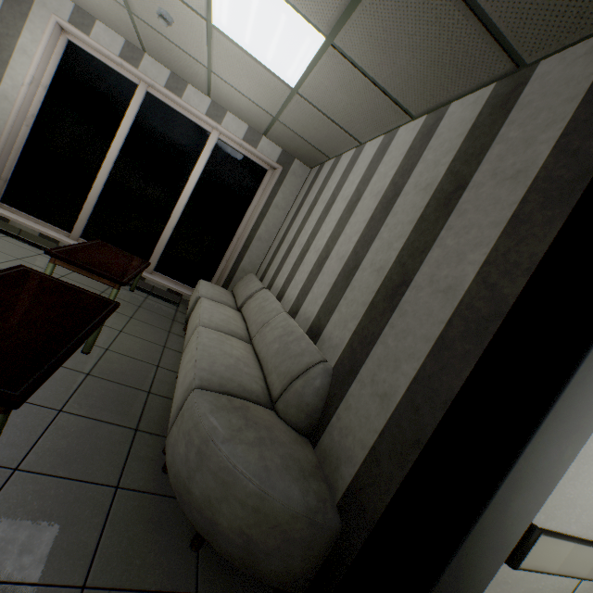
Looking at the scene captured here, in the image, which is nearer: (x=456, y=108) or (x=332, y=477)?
(x=332, y=477)

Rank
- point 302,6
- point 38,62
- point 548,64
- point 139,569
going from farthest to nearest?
point 38,62
point 302,6
point 548,64
point 139,569

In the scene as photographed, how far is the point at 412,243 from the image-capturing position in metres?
1.98

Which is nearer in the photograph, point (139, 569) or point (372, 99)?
point (139, 569)

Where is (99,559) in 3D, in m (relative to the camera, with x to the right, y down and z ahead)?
(-0.91, 1.21, 1.37)

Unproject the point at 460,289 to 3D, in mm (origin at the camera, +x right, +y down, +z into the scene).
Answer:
(827, -35, 1499)

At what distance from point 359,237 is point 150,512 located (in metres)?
2.46

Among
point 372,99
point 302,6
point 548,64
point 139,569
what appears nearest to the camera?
point 139,569

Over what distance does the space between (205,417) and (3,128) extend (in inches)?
210

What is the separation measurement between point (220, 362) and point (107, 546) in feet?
4.04

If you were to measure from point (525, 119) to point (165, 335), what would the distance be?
3993mm

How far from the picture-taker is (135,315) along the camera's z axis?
398 cm

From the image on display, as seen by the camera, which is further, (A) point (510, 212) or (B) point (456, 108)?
(B) point (456, 108)

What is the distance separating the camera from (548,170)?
136 cm

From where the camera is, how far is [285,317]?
317cm

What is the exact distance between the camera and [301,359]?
2340 mm

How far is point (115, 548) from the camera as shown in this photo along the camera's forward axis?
4.73 feet

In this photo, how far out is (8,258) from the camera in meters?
3.67

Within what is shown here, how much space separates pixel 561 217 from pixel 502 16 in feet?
3.96

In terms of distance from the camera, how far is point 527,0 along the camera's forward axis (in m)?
1.45

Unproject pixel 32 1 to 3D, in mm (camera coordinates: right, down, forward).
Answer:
(-3509, -3929, 3947)

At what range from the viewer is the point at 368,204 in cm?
281

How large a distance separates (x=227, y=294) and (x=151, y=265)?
1540 millimetres
